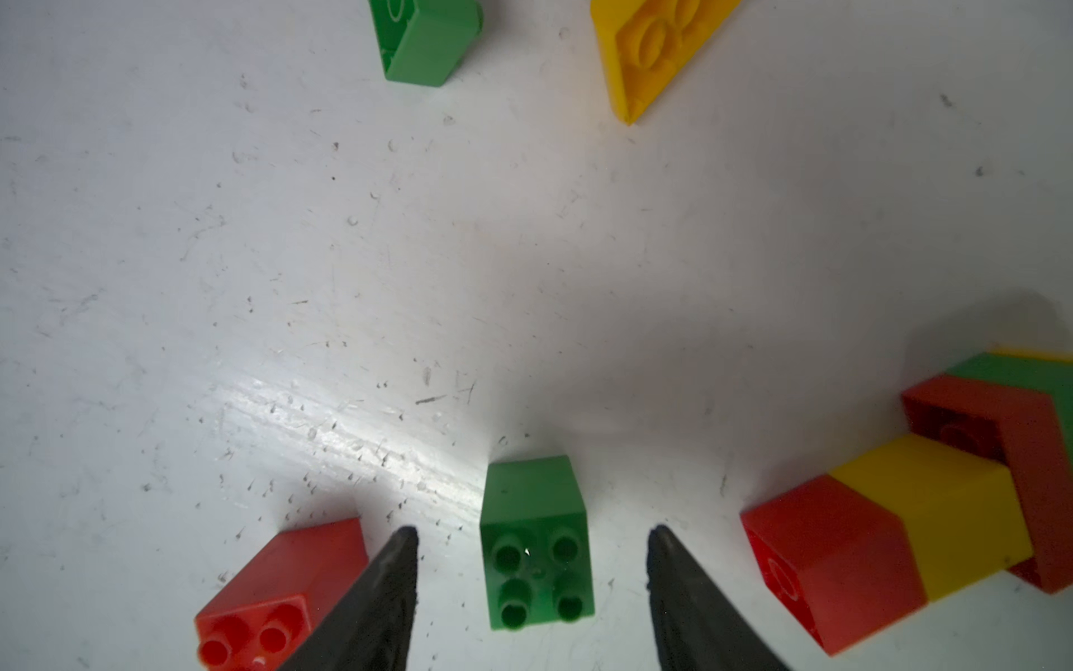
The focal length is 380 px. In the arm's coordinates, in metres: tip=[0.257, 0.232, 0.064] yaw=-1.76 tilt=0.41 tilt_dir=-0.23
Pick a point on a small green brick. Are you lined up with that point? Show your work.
Small green brick: at (533, 506)
Spot straight below the gripper: (535, 512)
Error right in the picture ≈ -0.001 m
Error up in the picture ≈ 0.000 m
Picture right, in the arm's axes = (cos(yaw), sin(yaw)) = (cos(-1.76), sin(-1.76)) = (-0.188, -0.982)
Picture up, in the arm's axes = (-sin(yaw), cos(yaw)) = (0.982, -0.188)
Move = error right × picture right + error up × picture up = -0.001 × (-0.188, -0.982) + 0.000 × (0.982, -0.188) = (0.000, 0.001) m
New position = tip + move = (0.257, 0.232) + (0.000, 0.001) = (0.257, 0.233) m
Distance to move = √(0.000² + 0.001²) = 0.001 m
Lined up (within 0.02 m)? 0.001 < 0.02, so yes
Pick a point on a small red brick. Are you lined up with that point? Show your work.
Small red brick: at (289, 580)
Spot straight below the gripper: (535, 512)
Error right in the picture ≈ -0.075 m
Error up in the picture ≈ -0.023 m
Picture right, in the arm's axes = (cos(yaw), sin(yaw)) = (cos(-1.76), sin(-1.76)) = (-0.188, -0.982)
Picture up, in the arm's axes = (-sin(yaw), cos(yaw)) = (0.982, -0.188)
Move = error right × picture right + error up × picture up = -0.075 × (-0.188, -0.982) + (-0.023) × (0.982, -0.188) = (-0.008, 0.078) m
New position = tip + move = (0.257, 0.232) + (-0.008, 0.078) = (0.249, 0.310) m
Distance to move = √((-0.008)² + 0.078²) = 0.078 m
Lined up (within 0.02 m)? 0.078 ≥ 0.02, so no
